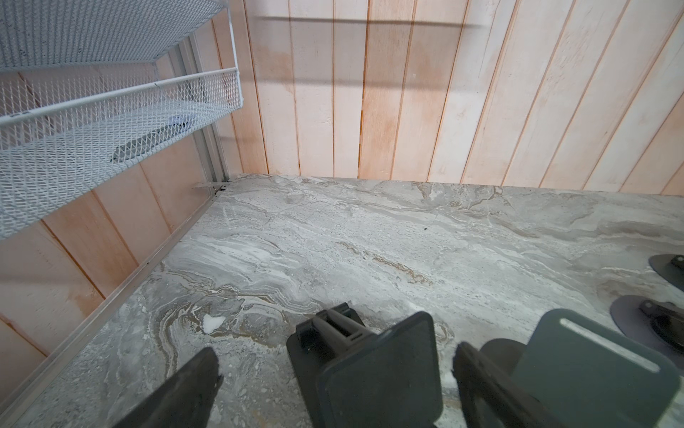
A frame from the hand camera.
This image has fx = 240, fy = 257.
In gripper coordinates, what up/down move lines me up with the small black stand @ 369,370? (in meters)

Down: 0.020 metres

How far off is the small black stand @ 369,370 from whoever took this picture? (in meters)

0.111 metres

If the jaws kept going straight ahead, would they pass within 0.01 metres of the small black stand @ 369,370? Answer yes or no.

No

